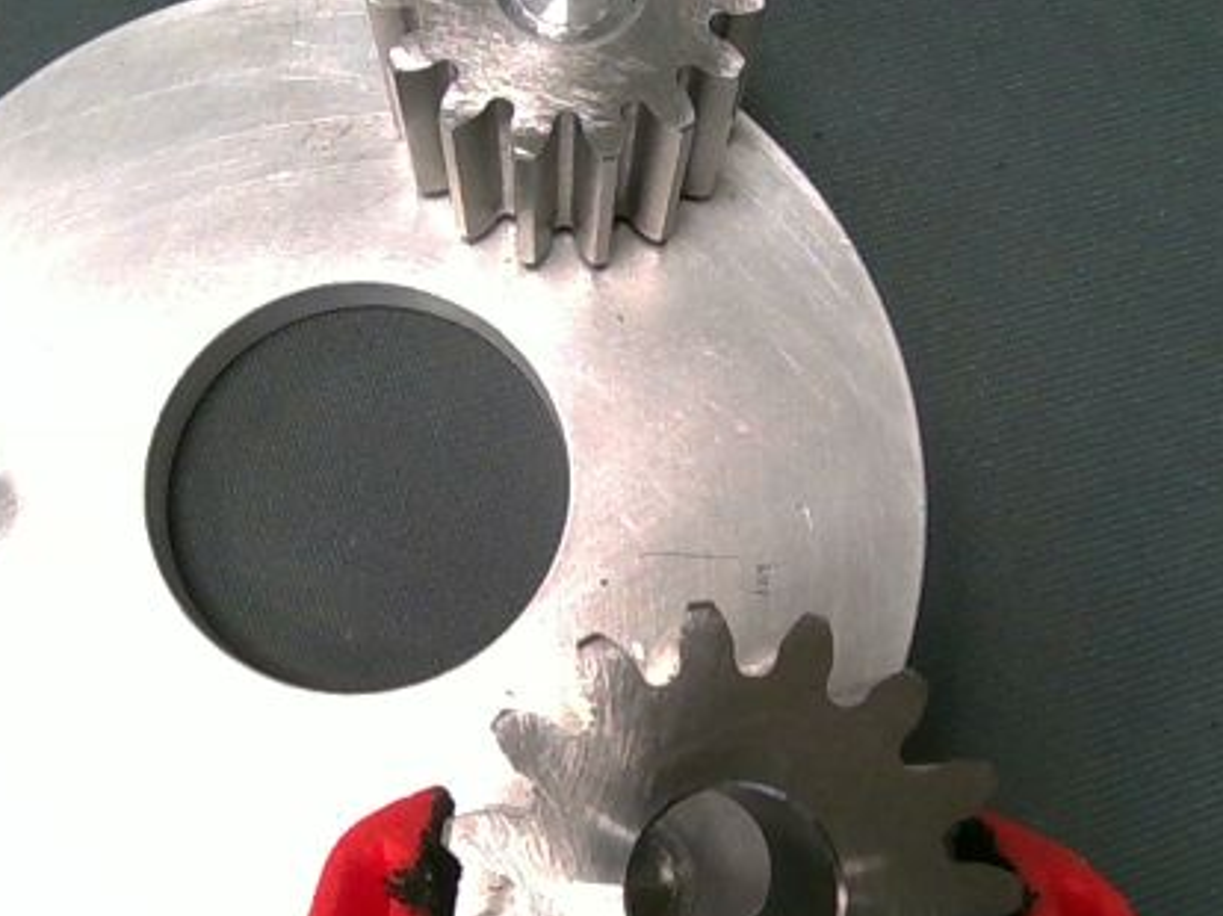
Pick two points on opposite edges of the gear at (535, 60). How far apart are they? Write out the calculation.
True size ~ 3.5 cm
Endpoints: (382, 60), (745, 60)
Apparent size = 745 - 382 = 363 px
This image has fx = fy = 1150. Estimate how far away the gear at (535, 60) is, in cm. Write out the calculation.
Distance from the camera = focal length * true size / apparent size = 1150 * 3.5 / 363 = 11.1 cm
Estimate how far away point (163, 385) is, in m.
0.13
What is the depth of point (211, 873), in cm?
12.6
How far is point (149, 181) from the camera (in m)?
0.14
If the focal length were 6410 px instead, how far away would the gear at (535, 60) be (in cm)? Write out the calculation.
Distance from the camera = focal length * true size / apparent size = 6410 * 3.5 / 363 = 61.8 cm
